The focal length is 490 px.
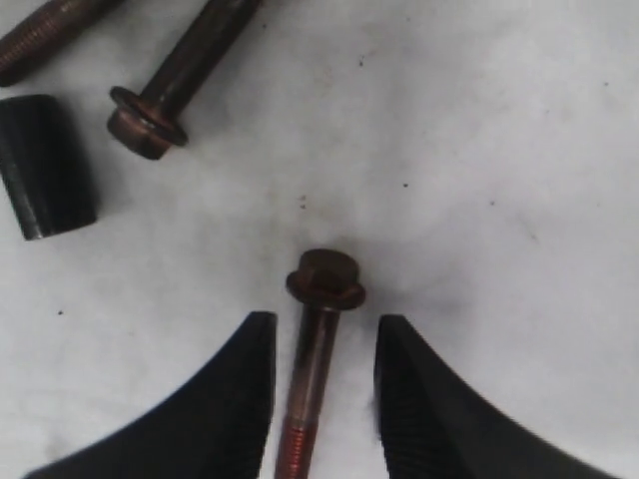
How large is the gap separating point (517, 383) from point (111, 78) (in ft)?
0.45

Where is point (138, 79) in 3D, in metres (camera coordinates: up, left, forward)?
(0.036, 0.047, 0.128)

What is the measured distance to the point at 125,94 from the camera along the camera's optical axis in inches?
4.63

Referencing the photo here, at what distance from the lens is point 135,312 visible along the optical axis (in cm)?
14.4

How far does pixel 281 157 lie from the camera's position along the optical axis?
0.424ft

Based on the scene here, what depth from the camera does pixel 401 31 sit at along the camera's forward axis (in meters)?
0.12

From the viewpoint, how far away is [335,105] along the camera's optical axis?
125mm

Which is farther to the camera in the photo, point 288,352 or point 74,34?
point 288,352

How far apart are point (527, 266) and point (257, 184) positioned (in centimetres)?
7.4

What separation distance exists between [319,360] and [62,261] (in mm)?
79

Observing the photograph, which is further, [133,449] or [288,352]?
[288,352]

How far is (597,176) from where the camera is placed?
123 millimetres

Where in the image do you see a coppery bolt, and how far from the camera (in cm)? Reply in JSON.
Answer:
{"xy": [312, 369], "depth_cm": 13.3}

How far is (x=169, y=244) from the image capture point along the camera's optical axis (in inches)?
5.43

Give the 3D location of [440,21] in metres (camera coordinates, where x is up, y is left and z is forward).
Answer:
(0.047, -0.029, 0.119)

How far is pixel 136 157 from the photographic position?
133mm

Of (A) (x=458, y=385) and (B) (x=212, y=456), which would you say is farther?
(A) (x=458, y=385)
